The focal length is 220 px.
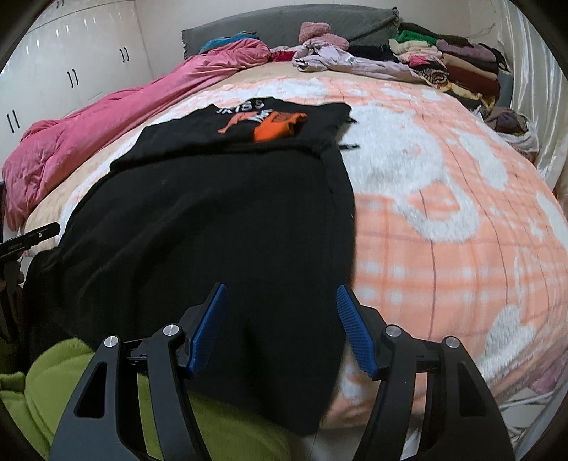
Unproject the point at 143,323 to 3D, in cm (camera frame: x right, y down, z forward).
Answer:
(-11.0, 7.2, 13.7)

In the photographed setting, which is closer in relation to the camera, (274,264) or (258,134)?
(274,264)

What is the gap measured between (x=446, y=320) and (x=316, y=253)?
0.363 feet

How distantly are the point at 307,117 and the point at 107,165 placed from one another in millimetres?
433

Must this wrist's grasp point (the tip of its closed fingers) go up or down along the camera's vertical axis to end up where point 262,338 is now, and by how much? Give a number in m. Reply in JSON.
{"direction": "down", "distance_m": 0.029}

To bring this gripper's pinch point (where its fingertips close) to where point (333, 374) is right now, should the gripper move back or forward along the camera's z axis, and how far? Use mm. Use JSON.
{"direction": "back", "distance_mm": 21}

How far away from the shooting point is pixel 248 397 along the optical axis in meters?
0.106

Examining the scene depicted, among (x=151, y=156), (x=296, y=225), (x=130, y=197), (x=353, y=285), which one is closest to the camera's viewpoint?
(x=353, y=285)

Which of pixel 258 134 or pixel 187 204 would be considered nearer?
pixel 187 204

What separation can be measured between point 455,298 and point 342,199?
0.120 meters

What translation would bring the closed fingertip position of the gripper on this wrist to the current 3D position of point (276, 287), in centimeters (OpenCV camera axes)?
(-0.5, -0.1, 1.1)

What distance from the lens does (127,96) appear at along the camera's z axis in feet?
1.974

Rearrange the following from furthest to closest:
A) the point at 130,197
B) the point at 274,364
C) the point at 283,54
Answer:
the point at 283,54
the point at 130,197
the point at 274,364

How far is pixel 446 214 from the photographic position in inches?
6.05

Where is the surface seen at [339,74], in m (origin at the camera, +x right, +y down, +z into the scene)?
(0.228, -0.631, 0.674)

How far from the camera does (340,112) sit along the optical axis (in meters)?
0.280

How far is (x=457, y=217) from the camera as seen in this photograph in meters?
0.149

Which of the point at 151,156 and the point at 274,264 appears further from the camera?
the point at 151,156

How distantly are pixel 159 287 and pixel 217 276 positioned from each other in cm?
5.4

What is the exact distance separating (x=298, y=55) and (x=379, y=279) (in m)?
1.260

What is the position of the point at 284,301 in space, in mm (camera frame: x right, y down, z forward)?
(1, 43, 135)

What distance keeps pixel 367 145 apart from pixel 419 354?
230mm

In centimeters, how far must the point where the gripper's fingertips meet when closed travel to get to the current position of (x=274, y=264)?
2.6

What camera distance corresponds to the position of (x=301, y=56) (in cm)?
89.5

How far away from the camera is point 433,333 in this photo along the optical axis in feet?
0.367

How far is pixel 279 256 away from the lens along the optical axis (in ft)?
0.501

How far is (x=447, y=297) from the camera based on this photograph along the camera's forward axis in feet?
0.388
